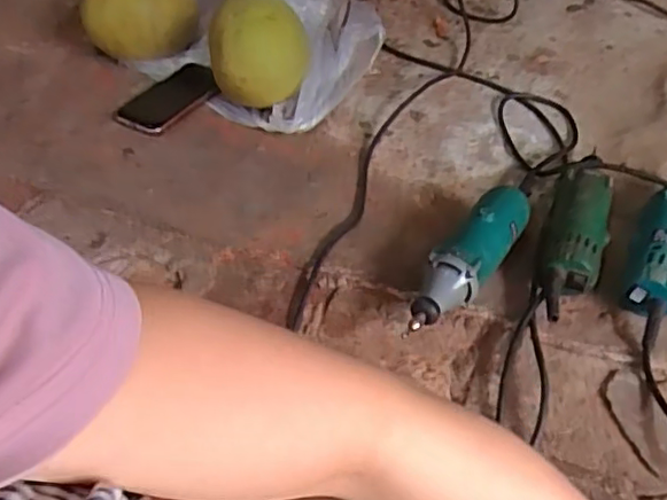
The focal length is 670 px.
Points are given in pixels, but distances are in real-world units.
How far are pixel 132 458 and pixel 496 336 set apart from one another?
1.429 ft

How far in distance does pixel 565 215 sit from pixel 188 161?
41.7 centimetres

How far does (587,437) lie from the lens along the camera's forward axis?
1.718 feet

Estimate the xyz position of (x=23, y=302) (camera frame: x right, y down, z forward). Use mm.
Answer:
(-79, 13, 172)

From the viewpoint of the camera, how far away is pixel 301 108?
2.647 feet

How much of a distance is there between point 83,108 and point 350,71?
0.347 m

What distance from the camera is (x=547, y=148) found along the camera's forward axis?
0.820m

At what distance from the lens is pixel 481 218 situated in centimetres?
62.7

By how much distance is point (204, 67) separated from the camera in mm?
900

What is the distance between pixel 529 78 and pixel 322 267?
0.483 m

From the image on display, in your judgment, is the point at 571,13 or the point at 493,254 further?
the point at 571,13

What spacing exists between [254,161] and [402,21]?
0.443 metres

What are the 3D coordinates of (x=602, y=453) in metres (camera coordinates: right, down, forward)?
(0.206, 0.156, 0.515)

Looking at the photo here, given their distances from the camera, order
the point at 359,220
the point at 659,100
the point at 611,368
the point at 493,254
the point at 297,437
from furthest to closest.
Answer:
1. the point at 659,100
2. the point at 359,220
3. the point at 493,254
4. the point at 611,368
5. the point at 297,437

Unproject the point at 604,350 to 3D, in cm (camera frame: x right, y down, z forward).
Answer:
(23.2, 8.6, 57.4)

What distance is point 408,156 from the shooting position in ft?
2.632

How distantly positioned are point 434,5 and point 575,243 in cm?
59.9

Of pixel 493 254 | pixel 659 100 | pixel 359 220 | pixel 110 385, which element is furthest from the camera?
pixel 659 100

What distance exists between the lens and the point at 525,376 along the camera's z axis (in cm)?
55.9

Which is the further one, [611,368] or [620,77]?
[620,77]

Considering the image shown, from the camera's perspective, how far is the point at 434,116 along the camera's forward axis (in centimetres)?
85.4

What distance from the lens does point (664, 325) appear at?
1.986ft

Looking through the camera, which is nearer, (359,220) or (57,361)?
(57,361)
